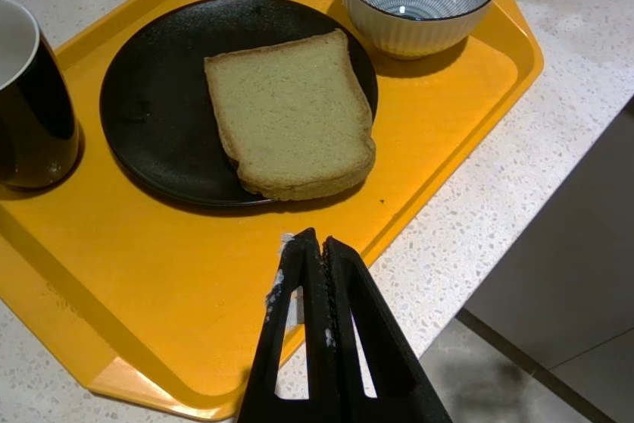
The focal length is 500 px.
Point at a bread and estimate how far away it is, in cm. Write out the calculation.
Location: (293, 114)
Opposite edges: (219, 137), (369, 104)
Apparent span = sqrt((369 - 219)**2 + (137 - 104)**2) = 154 px
Actual span ~ 10.5 cm
Distance = focal length * actual span / apparent span = 500 * 10.5 / 154 = 34.1 cm
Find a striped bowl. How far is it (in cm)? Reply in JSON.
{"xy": [417, 21], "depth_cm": 33.8}
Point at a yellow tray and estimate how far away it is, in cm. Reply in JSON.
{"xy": [152, 293], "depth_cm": 31.8}
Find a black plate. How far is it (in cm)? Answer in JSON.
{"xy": [145, 120], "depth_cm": 36.5}
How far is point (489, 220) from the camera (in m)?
0.34
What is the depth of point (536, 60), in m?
0.39
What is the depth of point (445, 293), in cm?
31.6
